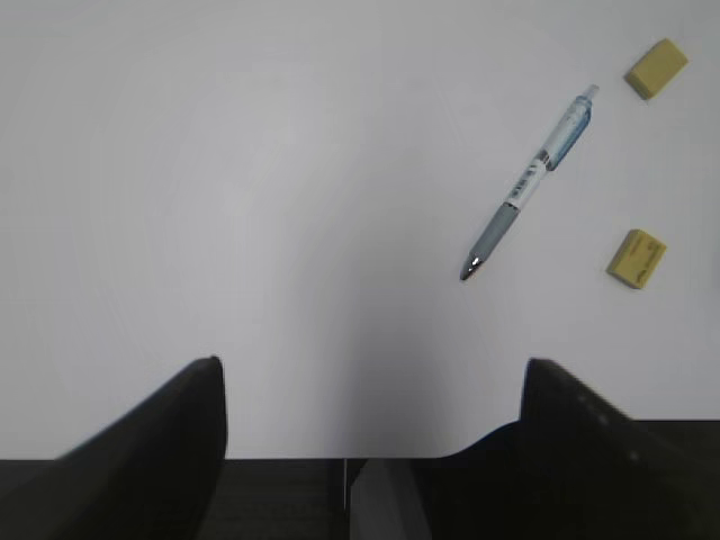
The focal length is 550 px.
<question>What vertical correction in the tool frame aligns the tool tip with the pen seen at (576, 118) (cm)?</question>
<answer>2.5 cm up</answer>
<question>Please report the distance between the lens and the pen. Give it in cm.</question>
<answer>~34.7 cm</answer>
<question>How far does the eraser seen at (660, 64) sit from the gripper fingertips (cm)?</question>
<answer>~32.7 cm</answer>
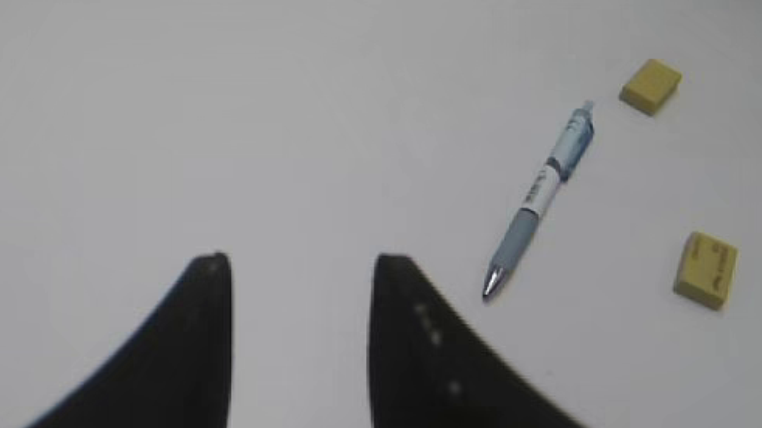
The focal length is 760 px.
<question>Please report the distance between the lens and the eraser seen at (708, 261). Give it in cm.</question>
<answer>~38.1 cm</answer>
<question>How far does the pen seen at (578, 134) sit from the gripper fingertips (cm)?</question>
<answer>~35.5 cm</answer>
